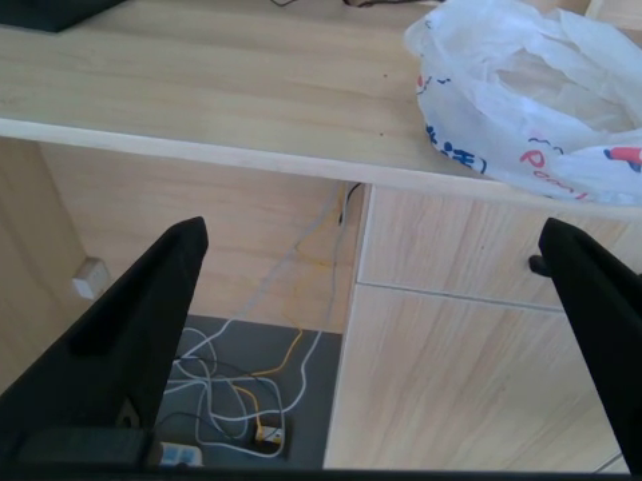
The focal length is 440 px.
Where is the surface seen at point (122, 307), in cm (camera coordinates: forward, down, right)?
(9.6, 1.4, -4.2)

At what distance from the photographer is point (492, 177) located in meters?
0.358

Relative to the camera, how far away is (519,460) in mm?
727

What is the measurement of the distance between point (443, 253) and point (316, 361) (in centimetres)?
94.0

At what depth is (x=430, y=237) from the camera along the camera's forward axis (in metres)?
0.417

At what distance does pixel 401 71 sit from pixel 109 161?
763 mm

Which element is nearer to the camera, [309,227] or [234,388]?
[309,227]

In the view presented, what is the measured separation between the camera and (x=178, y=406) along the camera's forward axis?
1.221 metres

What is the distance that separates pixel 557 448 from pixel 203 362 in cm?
95.0

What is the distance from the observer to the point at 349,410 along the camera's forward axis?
68.5cm

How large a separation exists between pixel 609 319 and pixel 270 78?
0.456 meters

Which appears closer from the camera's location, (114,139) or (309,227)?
(114,139)

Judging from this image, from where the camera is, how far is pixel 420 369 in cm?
57.6

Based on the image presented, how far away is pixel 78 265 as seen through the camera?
1.242 m

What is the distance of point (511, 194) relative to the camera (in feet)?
1.203

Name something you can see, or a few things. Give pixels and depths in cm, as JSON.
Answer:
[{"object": "cabinet fronts", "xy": [479, 361], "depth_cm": 54.5}]

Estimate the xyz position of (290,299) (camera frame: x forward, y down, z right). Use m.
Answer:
(1.292, 0.174, -0.081)

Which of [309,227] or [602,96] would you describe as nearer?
[602,96]
